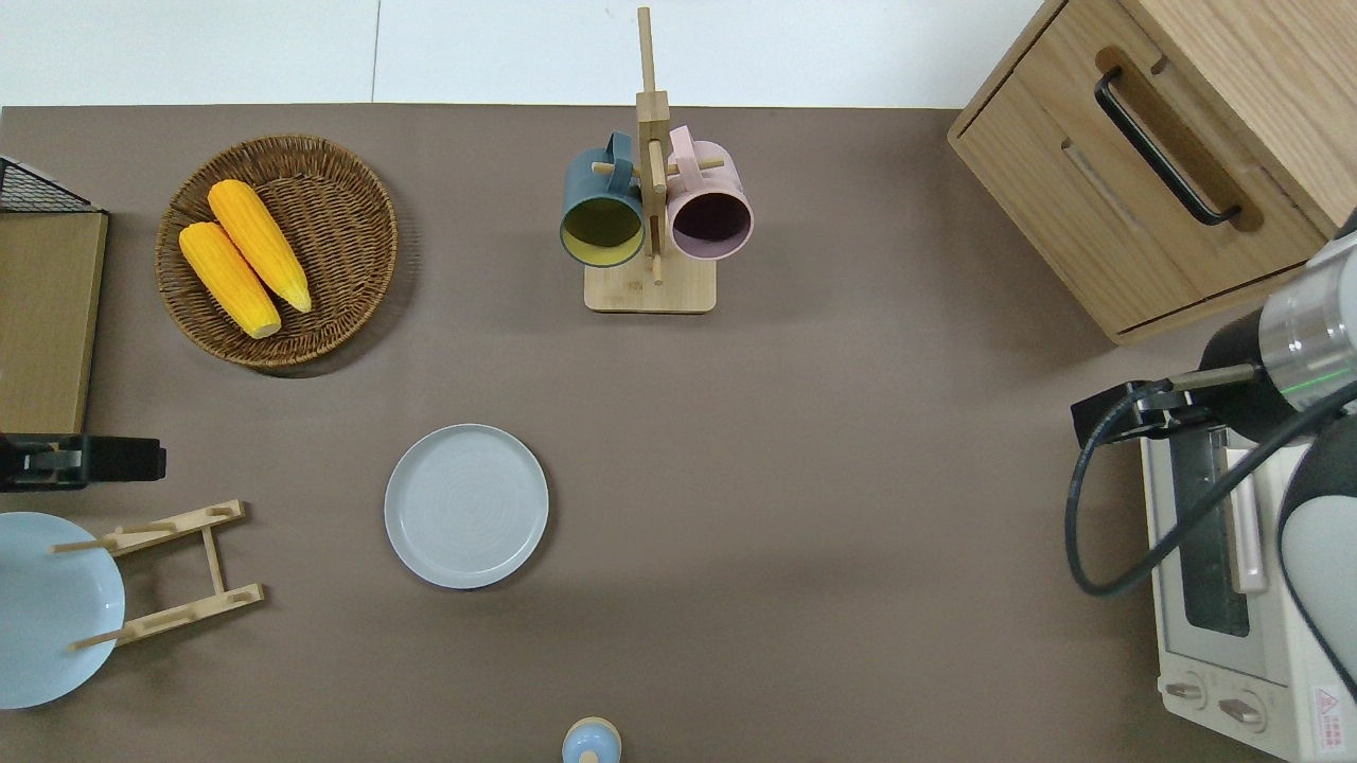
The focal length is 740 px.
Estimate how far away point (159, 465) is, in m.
0.50
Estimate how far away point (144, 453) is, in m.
0.46
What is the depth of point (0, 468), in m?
0.40
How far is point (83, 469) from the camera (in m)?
0.42
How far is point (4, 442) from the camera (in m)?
0.40
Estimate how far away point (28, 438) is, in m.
0.43
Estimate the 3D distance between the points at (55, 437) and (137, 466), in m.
0.04
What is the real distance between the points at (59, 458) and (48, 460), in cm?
0.7
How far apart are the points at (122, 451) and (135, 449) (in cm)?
2.2
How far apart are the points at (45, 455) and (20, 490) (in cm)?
3.3
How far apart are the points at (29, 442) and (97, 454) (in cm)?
3.4
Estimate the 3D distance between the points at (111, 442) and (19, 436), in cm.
5.0
